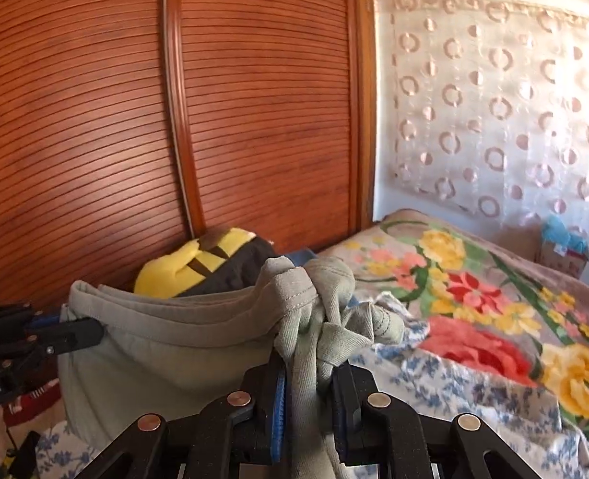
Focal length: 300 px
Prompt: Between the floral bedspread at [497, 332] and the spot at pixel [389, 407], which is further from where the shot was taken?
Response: the floral bedspread at [497, 332]

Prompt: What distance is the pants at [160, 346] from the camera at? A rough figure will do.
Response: 15 cm

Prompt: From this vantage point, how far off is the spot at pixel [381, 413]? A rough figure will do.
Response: 7 cm

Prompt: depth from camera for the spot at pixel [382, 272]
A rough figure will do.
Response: 92 cm

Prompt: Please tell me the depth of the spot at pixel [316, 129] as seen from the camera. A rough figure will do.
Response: 99 cm

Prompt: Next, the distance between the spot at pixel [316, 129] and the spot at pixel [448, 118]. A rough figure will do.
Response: 116 cm

